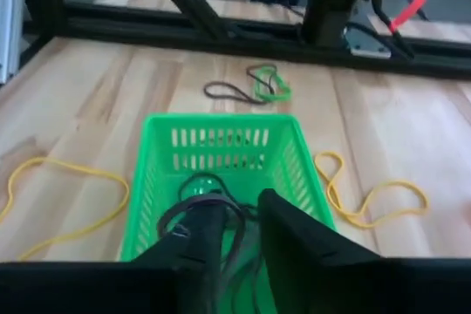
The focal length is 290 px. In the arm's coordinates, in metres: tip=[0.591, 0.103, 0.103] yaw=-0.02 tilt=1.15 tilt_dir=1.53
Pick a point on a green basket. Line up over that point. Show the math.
Green basket: at (248, 147)
Going straight down, the gripper lands at: (228, 293)
Offset right in the image ≈ 0.017 m
Offset up in the image ≈ 0.102 m
Image right, in the arm's axes = (cos(yaw), sin(yaw)) = (cos(-0.02), sin(-0.02)) = (1.000, -0.020)
Image up, in the arm's axes = (-sin(yaw), cos(yaw)) = (0.020, 1.000)
Move = offset right × image right + offset up × image up = 0.017 × (1.000, -0.020) + 0.102 × (0.020, 1.000) = (0.019, 0.102) m
Goal = tip + move = (0.591, 0.103) + (0.019, 0.102) = (0.610, 0.205) m
Distance to move = √(0.019² + 0.102²) = 0.104 m
Lined up to begin with (within 0.02 m)? 0.104 ≥ 0.02, so no
